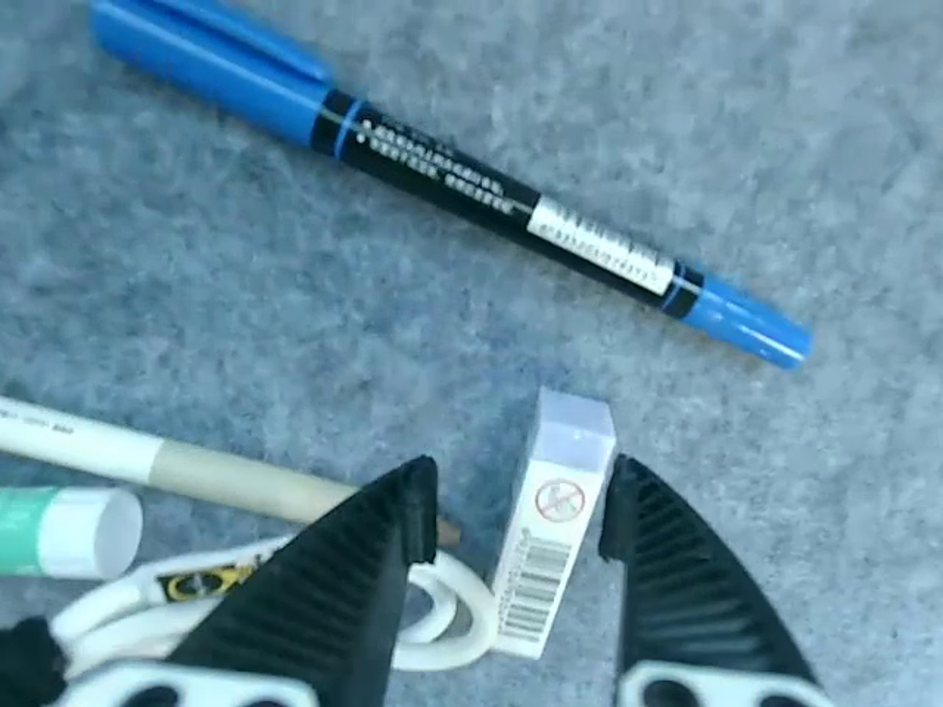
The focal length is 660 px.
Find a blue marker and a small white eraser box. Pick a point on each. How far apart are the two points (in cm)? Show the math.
Blue marker: pixel (444, 168), depth: about 11.9 cm
Small white eraser box: pixel (553, 538), depth: about 13.8 cm
Gap across the image: about 7.5 cm
Depth gap = 13.8 - 11.9 = 1.9 cm
Distance = sqrt(gap across the image^2 + depth gap^2) = sqrt(7.5^2 + 1.9^2) = 7.7 cm
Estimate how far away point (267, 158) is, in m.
0.13
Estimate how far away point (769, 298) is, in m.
0.14
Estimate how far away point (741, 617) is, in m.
0.09
